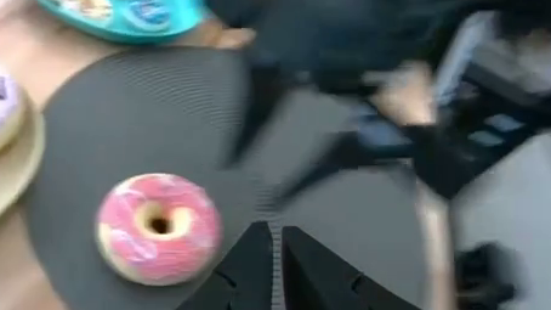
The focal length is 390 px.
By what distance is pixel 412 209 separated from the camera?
0.43 meters

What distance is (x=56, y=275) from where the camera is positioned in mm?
236

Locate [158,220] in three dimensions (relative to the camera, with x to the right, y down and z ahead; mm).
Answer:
(-83, 46, 269)

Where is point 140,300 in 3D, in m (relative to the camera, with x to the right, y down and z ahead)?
(-0.090, 0.096, 0.249)

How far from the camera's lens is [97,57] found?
1.205 feet

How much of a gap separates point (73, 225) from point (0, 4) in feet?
0.80

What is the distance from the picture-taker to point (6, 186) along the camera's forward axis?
242 mm

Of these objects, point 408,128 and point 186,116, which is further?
point 186,116

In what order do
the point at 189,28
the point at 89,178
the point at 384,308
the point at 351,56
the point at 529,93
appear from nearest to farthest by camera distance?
1. the point at 384,308
2. the point at 351,56
3. the point at 89,178
4. the point at 189,28
5. the point at 529,93

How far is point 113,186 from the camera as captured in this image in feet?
0.96

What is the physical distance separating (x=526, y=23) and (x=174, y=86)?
0.976ft

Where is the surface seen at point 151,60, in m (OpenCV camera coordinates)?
(-0.128, -0.097, 0.397)

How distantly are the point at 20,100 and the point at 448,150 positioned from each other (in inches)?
11.10

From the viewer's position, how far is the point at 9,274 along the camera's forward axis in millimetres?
225

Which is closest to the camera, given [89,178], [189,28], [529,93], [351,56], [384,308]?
[384,308]

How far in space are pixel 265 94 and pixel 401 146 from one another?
0.08 m

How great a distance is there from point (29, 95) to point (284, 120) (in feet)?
0.80

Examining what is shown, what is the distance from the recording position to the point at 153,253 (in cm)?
24.4

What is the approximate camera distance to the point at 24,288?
0.22 meters

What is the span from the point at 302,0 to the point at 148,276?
0.19m

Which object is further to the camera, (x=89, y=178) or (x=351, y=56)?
(x=89, y=178)

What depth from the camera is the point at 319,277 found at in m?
0.07
